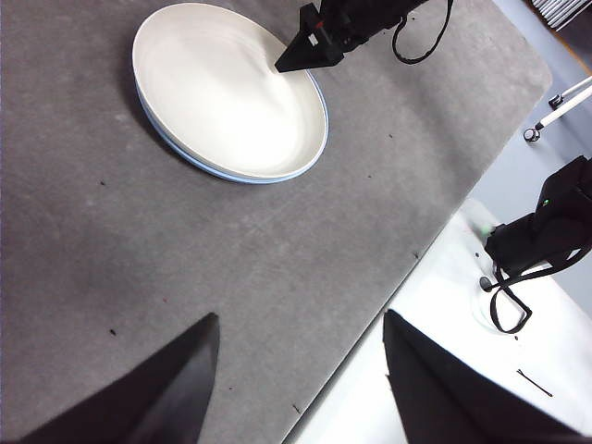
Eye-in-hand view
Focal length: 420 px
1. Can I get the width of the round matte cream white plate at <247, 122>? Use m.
0.205
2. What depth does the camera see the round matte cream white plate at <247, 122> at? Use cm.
44.0
